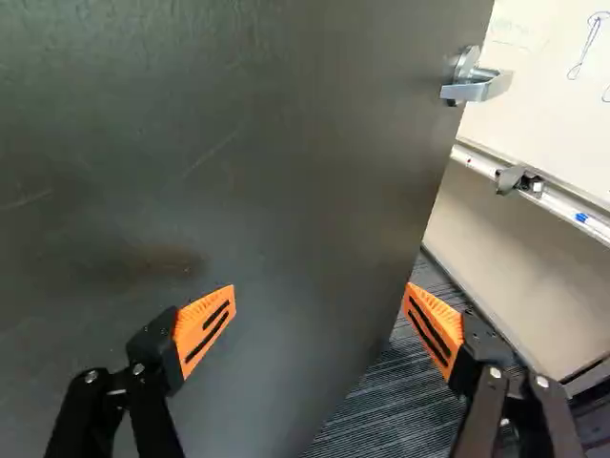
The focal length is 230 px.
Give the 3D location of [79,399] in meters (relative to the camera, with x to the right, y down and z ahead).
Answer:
(-0.097, 0.067, 0.089)

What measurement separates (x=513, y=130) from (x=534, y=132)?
6.9 centimetres

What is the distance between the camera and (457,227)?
1.190m

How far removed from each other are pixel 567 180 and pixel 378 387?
0.914 metres

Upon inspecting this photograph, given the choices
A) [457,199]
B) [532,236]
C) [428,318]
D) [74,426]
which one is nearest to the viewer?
[74,426]

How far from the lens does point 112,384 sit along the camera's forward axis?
10.1 cm

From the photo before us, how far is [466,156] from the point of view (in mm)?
886

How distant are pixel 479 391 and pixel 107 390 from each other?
0.534 feet

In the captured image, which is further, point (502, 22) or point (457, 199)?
point (457, 199)

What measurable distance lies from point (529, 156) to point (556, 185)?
0.121 m

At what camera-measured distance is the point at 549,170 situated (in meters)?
0.643

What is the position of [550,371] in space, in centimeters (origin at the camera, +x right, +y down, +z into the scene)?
(90.4, 50.9, 81.9)

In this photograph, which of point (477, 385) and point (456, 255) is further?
point (456, 255)

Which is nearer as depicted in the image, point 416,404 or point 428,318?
point 428,318

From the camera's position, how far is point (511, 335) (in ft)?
3.145

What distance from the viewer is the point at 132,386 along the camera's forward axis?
96 mm

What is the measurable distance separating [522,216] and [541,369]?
610 mm

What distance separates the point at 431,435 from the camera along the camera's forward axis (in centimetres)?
75.9

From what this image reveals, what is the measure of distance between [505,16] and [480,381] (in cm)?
108.3

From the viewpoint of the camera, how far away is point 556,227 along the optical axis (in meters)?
0.763

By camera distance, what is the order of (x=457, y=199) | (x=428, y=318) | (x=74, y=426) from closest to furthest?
1. (x=74, y=426)
2. (x=428, y=318)
3. (x=457, y=199)

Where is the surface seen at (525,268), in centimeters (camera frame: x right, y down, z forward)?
(84.6, 12.1, 88.2)

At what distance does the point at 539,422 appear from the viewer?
8.2 centimetres
